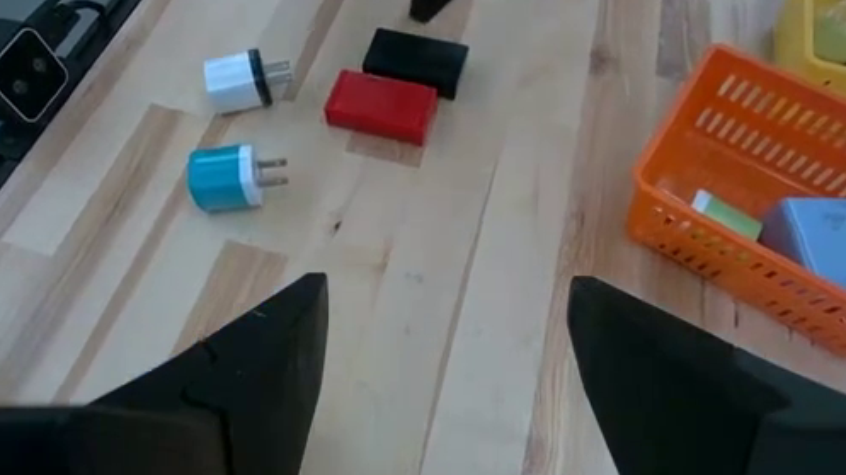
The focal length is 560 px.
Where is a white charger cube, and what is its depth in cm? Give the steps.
Location: (235, 79)
Edge pixels: (204, 88), (291, 71)
Span in the image = √((291 − 204)² + (88 − 71)²) = 89 px
Physical span ≈ 5.4 cm
Depth = focal length × physical span / span in the image = 560 × 5.4 / 89 = 34.0 cm
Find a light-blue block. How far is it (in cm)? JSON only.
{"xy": [831, 242], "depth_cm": 27.1}
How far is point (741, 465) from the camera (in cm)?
6.0
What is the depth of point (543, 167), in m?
0.330
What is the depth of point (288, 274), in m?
0.296
